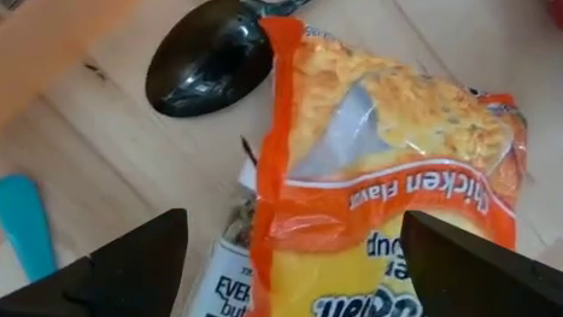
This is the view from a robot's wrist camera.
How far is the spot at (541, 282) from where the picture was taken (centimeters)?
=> It's 6.8 centimeters away.
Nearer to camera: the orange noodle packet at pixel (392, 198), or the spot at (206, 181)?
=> The orange noodle packet at pixel (392, 198) is the nearer one.
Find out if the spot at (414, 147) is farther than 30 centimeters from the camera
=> No.
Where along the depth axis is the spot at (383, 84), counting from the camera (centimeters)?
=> It's 14.1 centimeters away.
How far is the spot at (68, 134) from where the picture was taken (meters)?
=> Depth: 0.168 meters.
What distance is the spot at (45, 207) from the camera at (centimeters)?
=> Approximately 16.8 centimeters.
